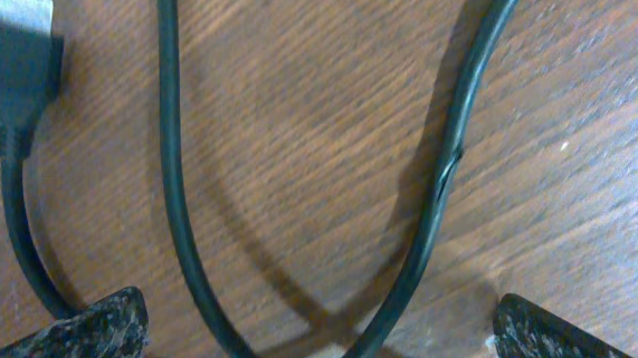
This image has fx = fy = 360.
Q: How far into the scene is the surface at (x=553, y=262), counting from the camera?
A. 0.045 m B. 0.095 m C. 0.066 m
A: B.
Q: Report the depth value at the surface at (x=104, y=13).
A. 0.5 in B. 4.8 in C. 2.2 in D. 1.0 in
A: B.
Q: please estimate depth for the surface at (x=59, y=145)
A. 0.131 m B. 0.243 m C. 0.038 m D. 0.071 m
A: A.
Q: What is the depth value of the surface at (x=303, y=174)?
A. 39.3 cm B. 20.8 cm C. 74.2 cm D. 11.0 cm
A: D.
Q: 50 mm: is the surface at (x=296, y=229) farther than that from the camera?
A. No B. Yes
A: B.
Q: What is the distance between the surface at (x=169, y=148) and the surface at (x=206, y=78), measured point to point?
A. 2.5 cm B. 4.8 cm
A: A.
